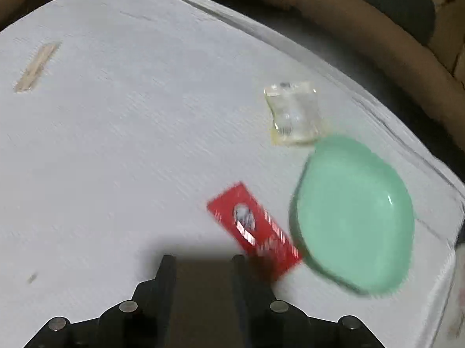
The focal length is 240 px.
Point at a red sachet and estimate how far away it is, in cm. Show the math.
Location: (253, 229)
Edge pixels: (222, 192), (288, 270)
Size in the image = √((288 - 222)² + (270 - 192)²) = 102 px
Actual size ≈ 7.3 cm
Distance = focal length × actual size / size in the image = 240 × 7.3 / 102 = 17.2 cm
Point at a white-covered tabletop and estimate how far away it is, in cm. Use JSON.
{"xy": [114, 141], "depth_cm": 18.4}
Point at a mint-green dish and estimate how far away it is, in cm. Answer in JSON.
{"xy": [355, 213], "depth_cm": 17.6}
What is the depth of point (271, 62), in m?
0.243
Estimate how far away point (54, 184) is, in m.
0.166
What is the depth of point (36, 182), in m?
0.164
